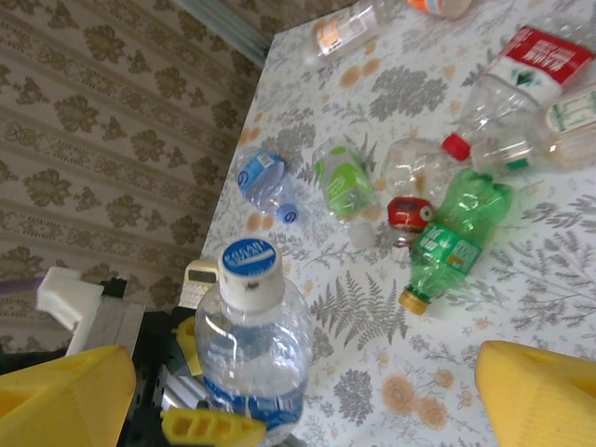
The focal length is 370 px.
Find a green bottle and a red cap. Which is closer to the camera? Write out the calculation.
Green bottle: pixel (445, 251), depth ~ 35.7 cm
Red cap: pixel (456, 146), depth ~ 40.4 cm
Compare the depths: 35.7 < 40.4
Answer: green bottle
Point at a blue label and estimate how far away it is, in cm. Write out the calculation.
Location: (280, 410)
Endpoints: (210, 402), (303, 406)
Apparent span = sqrt((303 - 210)**2 + (406 - 402)**2) = 93 px
Real span ~ 5.7 cm
Depth = focal length * real span / apparent span = 370 * 5.7 / 93 = 22.7 cm
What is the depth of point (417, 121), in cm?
49.4
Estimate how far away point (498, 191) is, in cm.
35.6
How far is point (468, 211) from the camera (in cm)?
36.0
